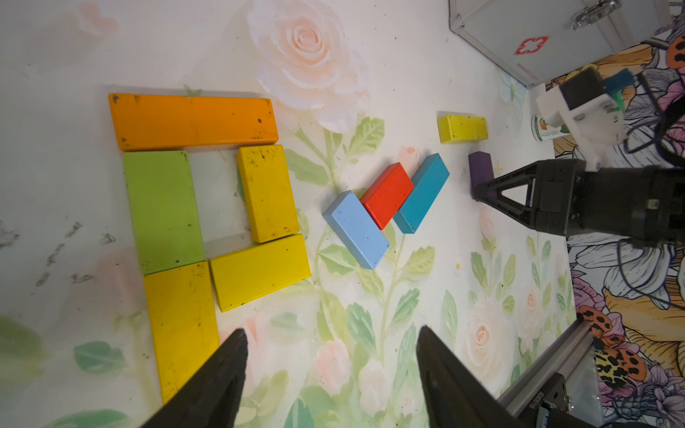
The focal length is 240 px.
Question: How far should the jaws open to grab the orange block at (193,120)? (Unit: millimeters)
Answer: Something like 30 millimeters.

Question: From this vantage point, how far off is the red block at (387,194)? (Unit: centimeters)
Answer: Somewhere near 21.8 centimeters.

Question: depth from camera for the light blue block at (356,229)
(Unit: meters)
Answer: The light blue block at (356,229) sits about 0.196 meters away.

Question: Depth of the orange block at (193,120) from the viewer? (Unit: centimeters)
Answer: Roughly 14.1 centimeters from the viewpoint.

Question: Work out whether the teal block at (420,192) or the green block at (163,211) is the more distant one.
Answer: Looks like the teal block.

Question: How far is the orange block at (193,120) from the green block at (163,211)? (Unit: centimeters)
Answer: Somewhere around 5.2 centimeters.

